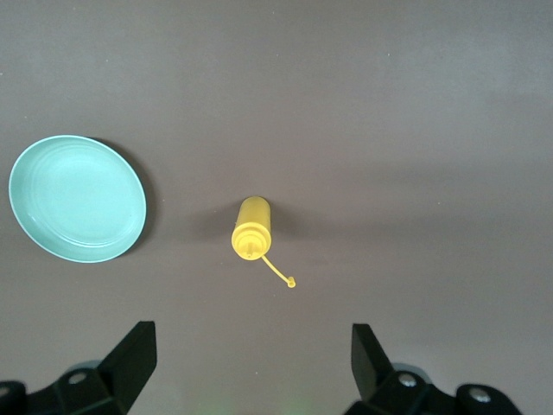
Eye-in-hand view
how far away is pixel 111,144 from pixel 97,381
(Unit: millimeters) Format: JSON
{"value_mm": 463}
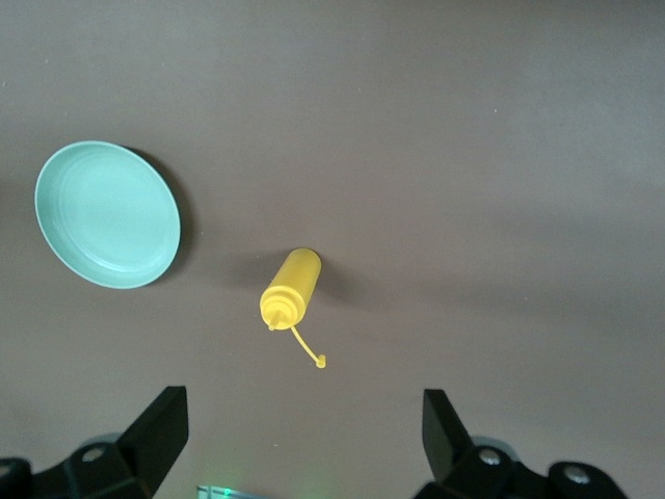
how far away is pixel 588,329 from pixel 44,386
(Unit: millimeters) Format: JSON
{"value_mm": 840}
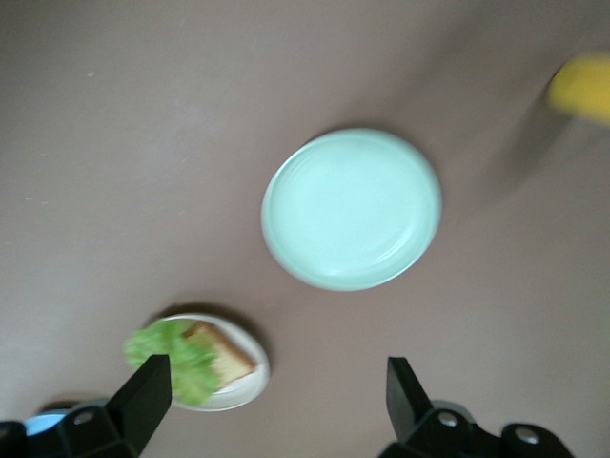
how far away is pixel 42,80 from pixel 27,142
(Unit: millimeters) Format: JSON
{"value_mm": 80}
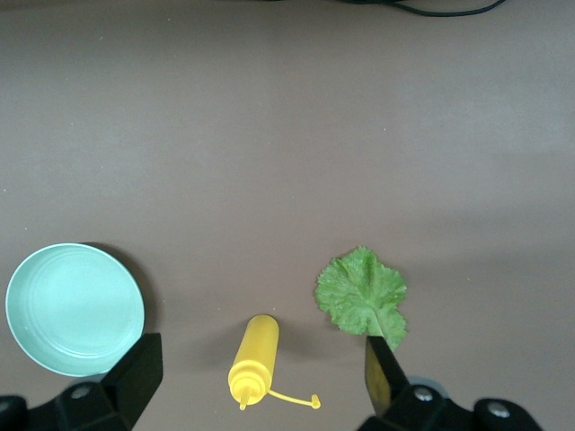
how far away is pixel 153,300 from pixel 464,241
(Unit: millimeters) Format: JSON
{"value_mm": 457}
